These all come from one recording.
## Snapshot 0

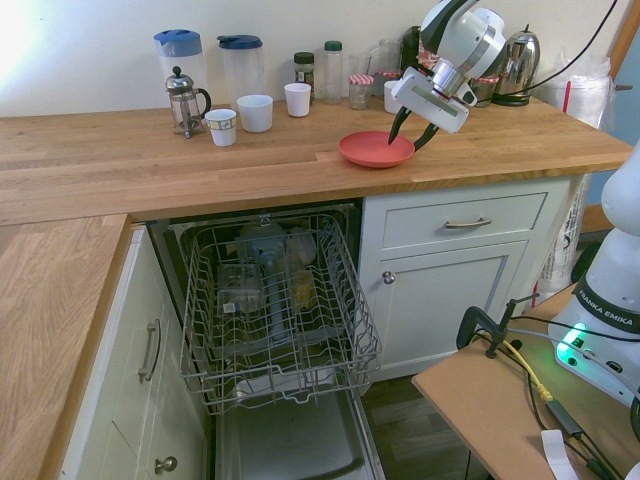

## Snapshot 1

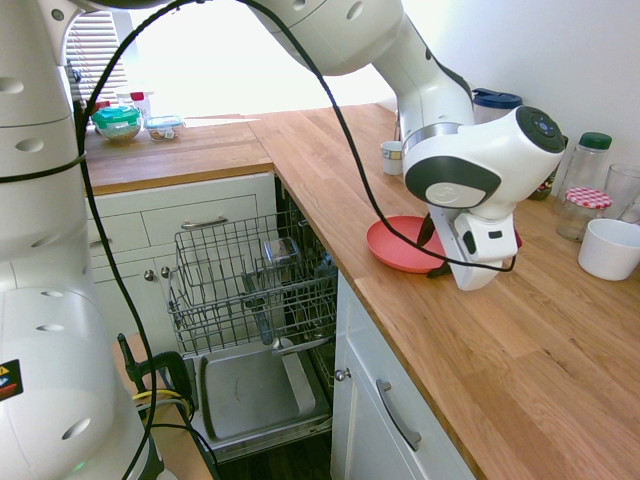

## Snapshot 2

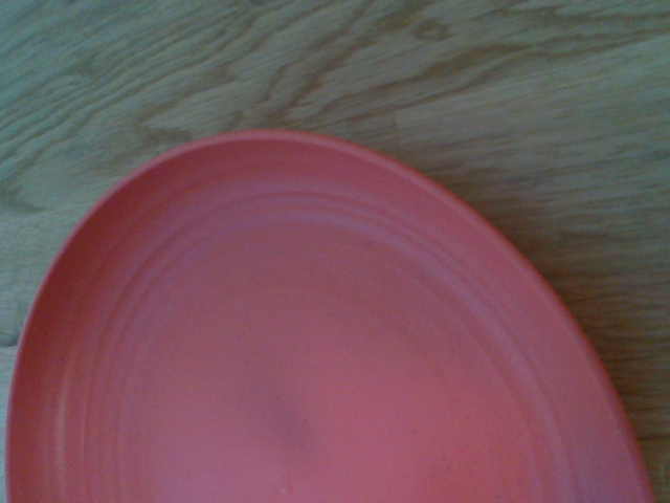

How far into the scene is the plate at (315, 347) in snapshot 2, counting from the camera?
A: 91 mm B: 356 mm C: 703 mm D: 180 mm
D
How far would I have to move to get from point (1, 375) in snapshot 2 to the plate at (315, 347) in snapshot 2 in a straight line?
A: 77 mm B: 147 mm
B
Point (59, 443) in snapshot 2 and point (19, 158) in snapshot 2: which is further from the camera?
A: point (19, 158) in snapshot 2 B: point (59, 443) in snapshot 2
A
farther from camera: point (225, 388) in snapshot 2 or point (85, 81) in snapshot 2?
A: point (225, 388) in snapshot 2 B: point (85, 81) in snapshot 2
B
